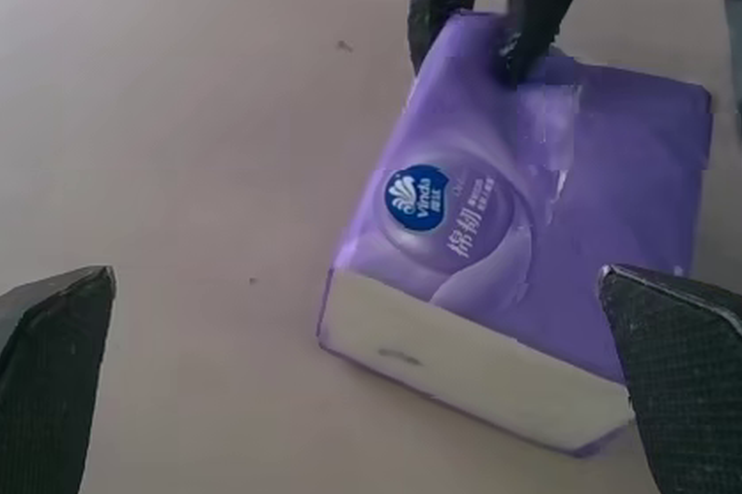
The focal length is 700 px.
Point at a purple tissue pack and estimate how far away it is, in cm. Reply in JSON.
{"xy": [500, 200], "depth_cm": 17.8}
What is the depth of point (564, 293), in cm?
16.6
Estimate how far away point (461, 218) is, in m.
0.174
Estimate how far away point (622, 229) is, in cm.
17.6
